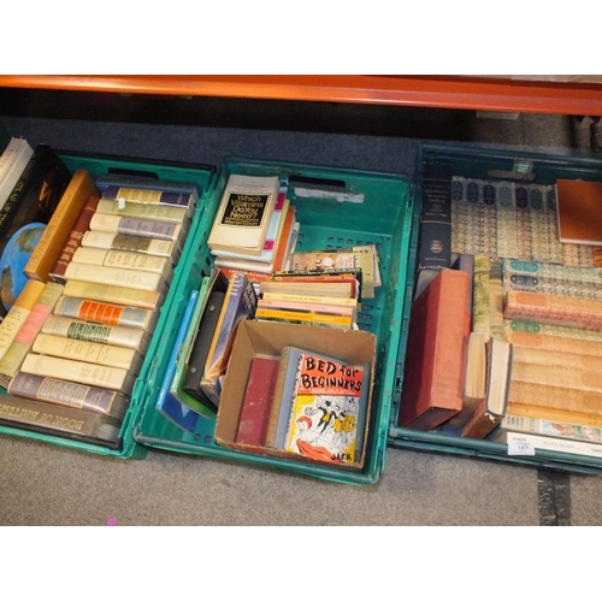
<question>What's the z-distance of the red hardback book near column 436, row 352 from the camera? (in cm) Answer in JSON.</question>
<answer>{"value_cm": 127.0}</answer>
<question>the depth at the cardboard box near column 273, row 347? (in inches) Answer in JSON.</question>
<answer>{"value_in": 55.8}</answer>
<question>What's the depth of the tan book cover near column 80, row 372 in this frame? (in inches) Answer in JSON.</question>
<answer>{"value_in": 52.8}</answer>
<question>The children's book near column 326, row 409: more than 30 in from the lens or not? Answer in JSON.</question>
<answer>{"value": true}</answer>
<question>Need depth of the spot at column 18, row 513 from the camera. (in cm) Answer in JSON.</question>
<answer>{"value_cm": 156.3}</answer>
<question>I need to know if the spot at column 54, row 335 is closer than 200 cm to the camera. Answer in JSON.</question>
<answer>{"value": true}</answer>
